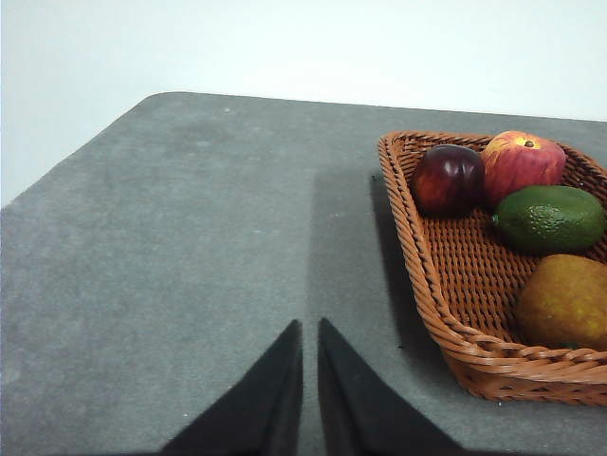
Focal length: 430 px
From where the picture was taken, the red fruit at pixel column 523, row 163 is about 362 mm away.
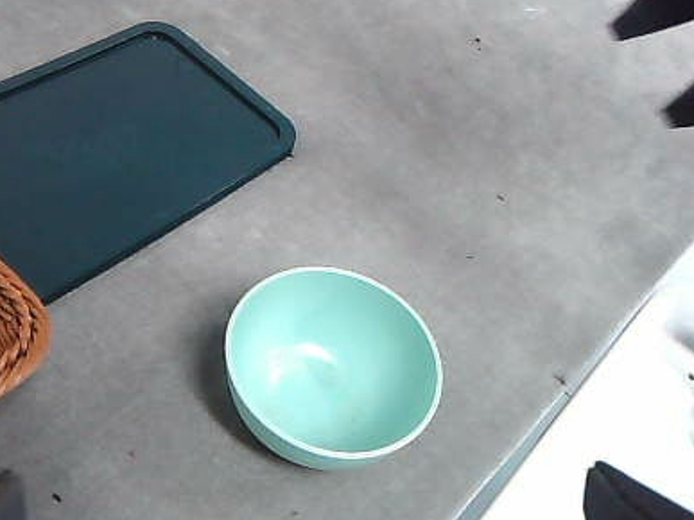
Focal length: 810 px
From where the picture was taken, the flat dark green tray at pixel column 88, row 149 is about 546 mm away.
